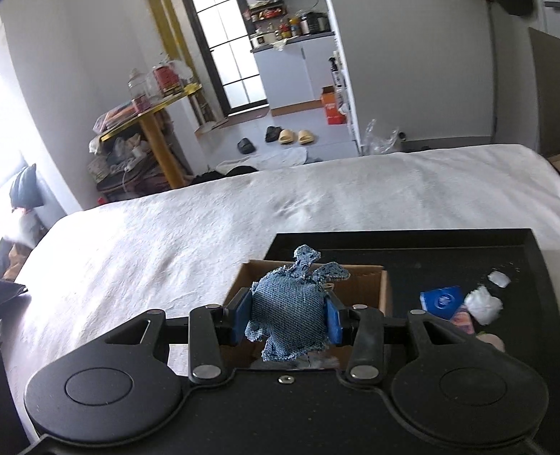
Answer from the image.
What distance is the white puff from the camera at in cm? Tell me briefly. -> The white puff appears at a camera distance of 22 cm.
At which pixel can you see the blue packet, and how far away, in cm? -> (443, 299), 26 cm
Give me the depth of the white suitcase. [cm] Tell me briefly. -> I don't see the white suitcase anywhere in the frame.
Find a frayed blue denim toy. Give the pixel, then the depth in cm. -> (286, 299), 12 cm
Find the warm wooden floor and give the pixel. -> I can't tell, because I don't see any warm wooden floor.
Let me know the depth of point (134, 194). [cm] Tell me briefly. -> The range from the camera to point (134, 194) is 128 cm.
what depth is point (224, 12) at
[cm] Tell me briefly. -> The distance between the lens and point (224, 12) is 225 cm.
